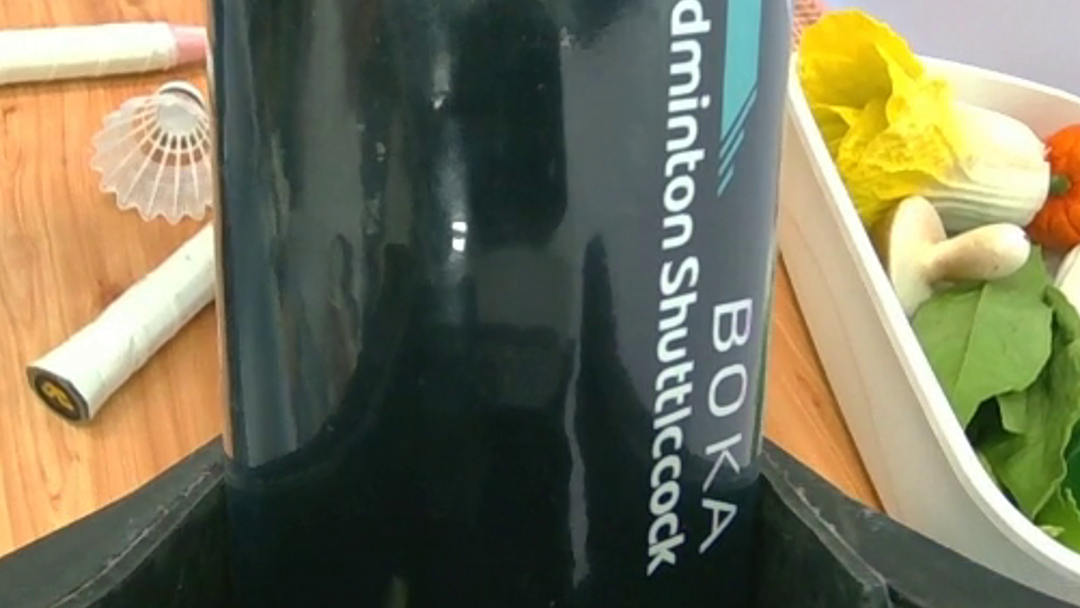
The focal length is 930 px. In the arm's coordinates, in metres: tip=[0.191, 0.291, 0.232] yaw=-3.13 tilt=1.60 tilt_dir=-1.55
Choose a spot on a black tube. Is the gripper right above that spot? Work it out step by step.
Black tube: pixel (503, 20)
Spot straight below the gripper: (453, 449)
Error right in the picture: about -0.015 m (measured in the arm's xy plane; from this camera angle, the point appears right of the landing spot)
Error up in the picture: about -0.014 m (measured in the arm's xy plane; from this camera angle, the point appears above the landing spot)
Picture right, in the arm's axes = (cos(yaw), sin(yaw)) = (cos(-3.13), sin(-3.13)) = (-1.000, -0.012)
Picture up, in the arm's axes = (-sin(yaw), cos(yaw)) = (0.012, -1.000)
Move = error right * picture right + error up * picture up = -0.015 * (-1.000, -0.012) + (-0.014) * (0.012, -1.000) = (0.015, 0.014) m
Goal = tip + move = (0.191, 0.291) + (0.015, 0.014) = (0.206, 0.305) m
Length of the move = sqrt(0.015^2 + 0.014^2) = 0.021 m
Lined up (within 0.02 m)? 0.021 >= 0.02, so no
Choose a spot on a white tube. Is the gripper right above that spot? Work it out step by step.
White tube: pixel (85, 369)
Spot straight below the gripper: (453, 449)
Error right in the picture: about -0.105 m
Error up in the picture: about 0.142 m
Picture right, in the arm's axes = (cos(yaw), sin(yaw)) = (cos(-3.13), sin(-3.13)) = (-1.000, -0.012)
Picture up, in the arm's axes = (-sin(yaw), cos(yaw)) = (0.012, -1.000)
Move = error right * picture right + error up * picture up = -0.105 * (-1.000, -0.012) + 0.142 * (0.012, -1.000) = (0.107, -0.141) m
Goal = tip + move = (0.191, 0.291) + (0.107, -0.141) = (0.298, 0.150) m
Length of the move = sqrt(0.107^2 + (-0.141)^2) = 0.177 m
Lined up (within 0.02 m)? 0.177 >= 0.02, so no
